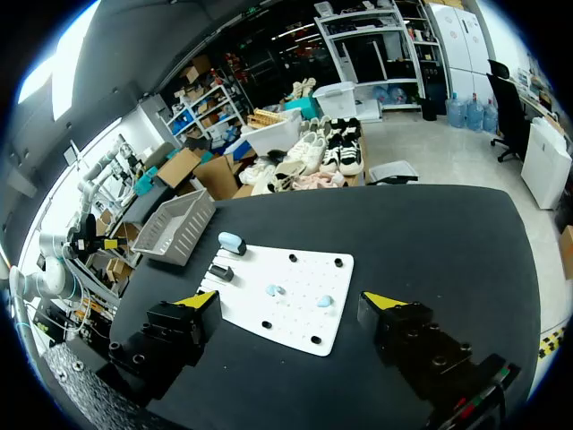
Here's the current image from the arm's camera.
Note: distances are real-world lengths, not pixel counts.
> I want to know how far the point at 236,124 is from the point at 320,118.
272 cm.
> Is the point at 241,71 or the point at 320,118 the nearer one?
The point at 320,118.
> How far is the point at 327,124 beyond the point at 260,344 as seen from the camera?
85 cm.
> Is the point at 236,124 further back in the scene than the point at 277,69?
Yes.
